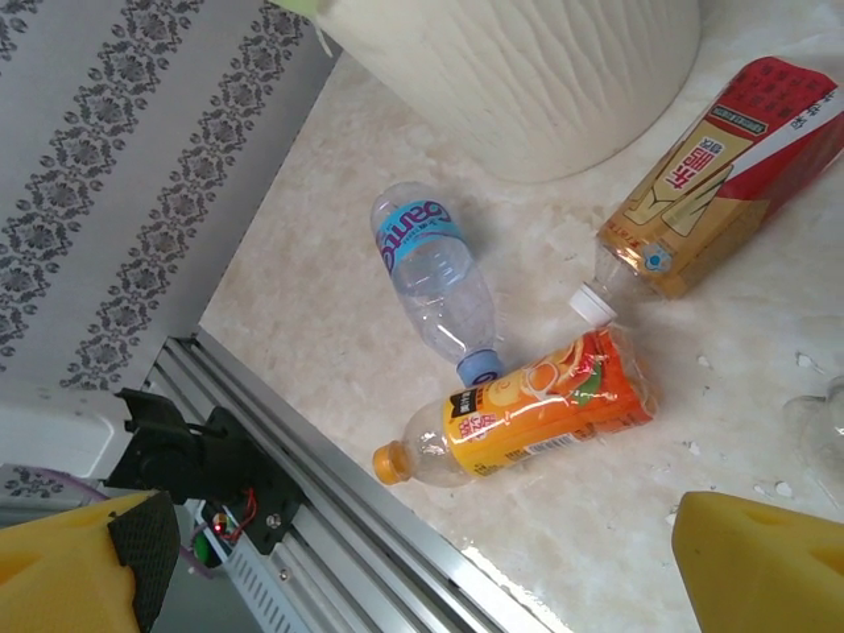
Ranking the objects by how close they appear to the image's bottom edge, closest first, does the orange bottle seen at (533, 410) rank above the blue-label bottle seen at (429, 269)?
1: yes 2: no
1
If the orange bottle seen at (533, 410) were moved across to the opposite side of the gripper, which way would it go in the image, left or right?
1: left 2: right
1
